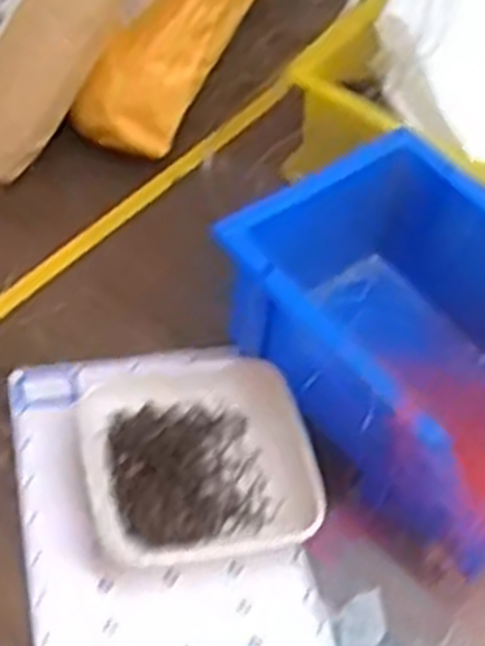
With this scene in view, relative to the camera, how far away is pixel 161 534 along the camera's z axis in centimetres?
45.3

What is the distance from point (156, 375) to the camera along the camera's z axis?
50.6 centimetres

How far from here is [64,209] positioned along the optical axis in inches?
22.99

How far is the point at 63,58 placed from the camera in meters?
0.560

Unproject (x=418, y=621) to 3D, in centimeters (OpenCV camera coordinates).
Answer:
(7.4, 12.6, 44.6)

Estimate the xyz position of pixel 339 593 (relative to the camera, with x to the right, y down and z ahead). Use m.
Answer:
(0.041, 0.115, 0.448)

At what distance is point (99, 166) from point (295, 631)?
29.8cm

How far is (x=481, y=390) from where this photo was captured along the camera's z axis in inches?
19.35

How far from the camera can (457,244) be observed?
0.501m

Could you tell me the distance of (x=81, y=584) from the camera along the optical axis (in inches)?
17.42

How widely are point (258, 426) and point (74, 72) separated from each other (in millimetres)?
217

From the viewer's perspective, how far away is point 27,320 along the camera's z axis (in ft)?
1.766

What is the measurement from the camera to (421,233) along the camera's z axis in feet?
1.710

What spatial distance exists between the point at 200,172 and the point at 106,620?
27.9cm

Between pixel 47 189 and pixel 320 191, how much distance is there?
0.573 ft

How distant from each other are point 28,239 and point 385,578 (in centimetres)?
26.0

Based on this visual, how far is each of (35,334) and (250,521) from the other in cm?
15.2

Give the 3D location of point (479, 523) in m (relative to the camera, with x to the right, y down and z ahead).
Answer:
(0.092, 0.079, 0.419)
